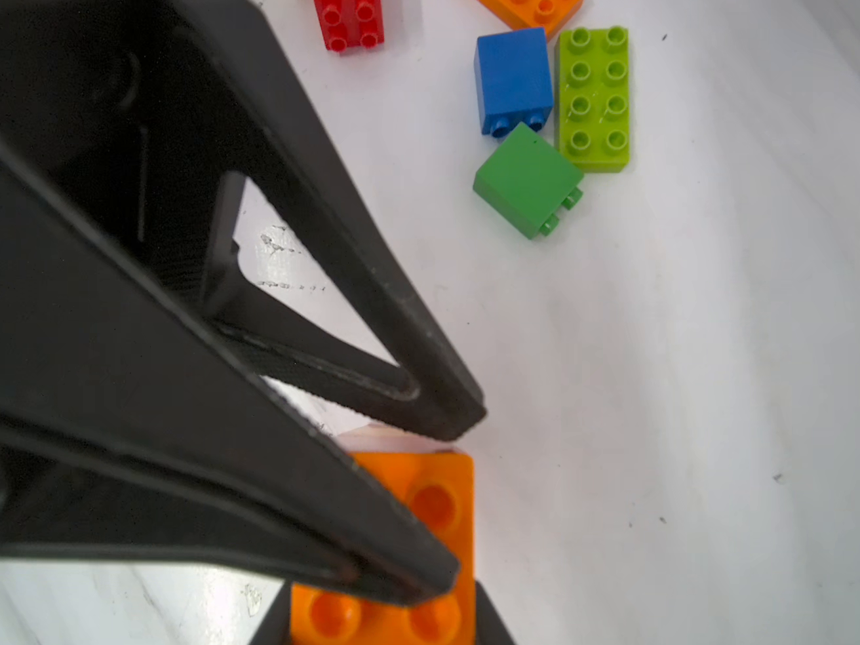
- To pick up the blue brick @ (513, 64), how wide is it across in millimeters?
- Width-wise, the blue brick @ (513, 64) comes in at 33 mm.
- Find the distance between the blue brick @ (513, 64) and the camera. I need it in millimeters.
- The depth of the blue brick @ (513, 64) is 205 mm.
